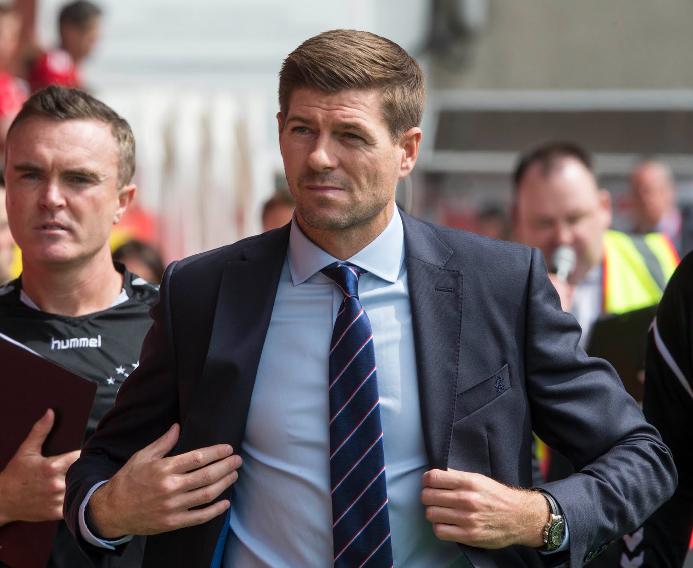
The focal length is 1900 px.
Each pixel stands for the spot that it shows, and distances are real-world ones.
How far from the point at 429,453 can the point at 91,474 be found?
2.68ft

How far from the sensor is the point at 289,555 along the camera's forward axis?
4.37 m

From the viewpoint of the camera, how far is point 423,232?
482 cm

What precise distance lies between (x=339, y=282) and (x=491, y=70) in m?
24.5

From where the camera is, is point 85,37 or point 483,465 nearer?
point 483,465

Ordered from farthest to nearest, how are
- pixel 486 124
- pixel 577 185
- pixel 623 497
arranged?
1. pixel 486 124
2. pixel 577 185
3. pixel 623 497

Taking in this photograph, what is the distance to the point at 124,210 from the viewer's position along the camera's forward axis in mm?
6398

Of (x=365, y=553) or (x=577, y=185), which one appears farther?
(x=577, y=185)

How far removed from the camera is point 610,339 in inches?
261

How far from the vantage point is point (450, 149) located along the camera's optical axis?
25531mm

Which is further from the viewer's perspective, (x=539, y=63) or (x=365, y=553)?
(x=539, y=63)

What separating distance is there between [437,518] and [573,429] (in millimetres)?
517

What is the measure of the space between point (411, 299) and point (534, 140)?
2117cm

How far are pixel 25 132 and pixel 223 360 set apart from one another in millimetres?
1839

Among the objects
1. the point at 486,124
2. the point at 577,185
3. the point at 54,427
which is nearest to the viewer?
the point at 54,427

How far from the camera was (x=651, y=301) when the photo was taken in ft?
28.0

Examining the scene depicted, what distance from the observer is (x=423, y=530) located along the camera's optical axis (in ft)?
14.3

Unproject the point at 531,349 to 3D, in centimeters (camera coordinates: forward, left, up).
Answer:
(443, -43, -15)

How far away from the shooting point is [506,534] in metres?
4.02

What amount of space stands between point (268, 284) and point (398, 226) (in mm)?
384

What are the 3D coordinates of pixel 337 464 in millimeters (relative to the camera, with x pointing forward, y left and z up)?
(4270, 21, -404)

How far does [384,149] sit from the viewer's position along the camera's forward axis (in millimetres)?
4492

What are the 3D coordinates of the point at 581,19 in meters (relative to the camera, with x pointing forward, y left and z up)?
(28.09, -3.47, 3.90)
